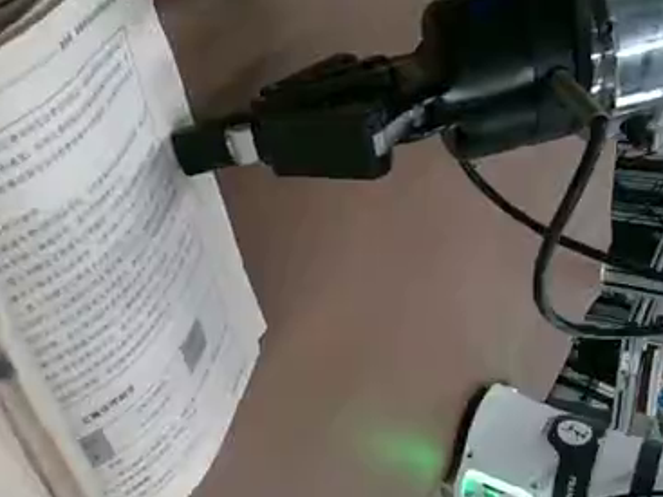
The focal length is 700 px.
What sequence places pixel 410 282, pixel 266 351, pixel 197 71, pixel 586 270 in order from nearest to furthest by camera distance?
pixel 197 71 → pixel 266 351 → pixel 410 282 → pixel 586 270

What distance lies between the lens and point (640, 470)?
759mm

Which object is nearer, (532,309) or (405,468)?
(405,468)

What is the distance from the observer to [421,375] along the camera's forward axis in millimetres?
699

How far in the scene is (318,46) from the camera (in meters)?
0.449

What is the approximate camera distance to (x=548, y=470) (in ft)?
2.620

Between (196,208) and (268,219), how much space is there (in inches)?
3.23

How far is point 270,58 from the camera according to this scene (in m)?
0.409

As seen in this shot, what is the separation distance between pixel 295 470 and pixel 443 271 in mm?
268

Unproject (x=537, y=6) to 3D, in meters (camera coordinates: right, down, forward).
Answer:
(0.085, -0.100, 0.305)

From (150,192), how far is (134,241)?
26 millimetres

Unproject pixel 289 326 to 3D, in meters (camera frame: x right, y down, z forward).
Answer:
(-0.029, 0.053, 0.474)

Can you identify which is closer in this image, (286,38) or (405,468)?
(286,38)

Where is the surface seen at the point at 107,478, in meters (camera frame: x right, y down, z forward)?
(-0.103, 0.105, 0.308)

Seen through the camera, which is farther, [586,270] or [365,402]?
[586,270]

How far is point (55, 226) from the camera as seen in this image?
0.259 metres

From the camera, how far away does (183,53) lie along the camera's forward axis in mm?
348

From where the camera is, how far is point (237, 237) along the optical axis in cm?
40.9

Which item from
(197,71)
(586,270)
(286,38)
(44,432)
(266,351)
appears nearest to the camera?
(44,432)

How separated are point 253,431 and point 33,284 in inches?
9.28

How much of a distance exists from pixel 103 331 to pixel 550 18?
0.227 meters

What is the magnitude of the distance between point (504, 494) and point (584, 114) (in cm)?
64.9

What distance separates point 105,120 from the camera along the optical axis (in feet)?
0.919
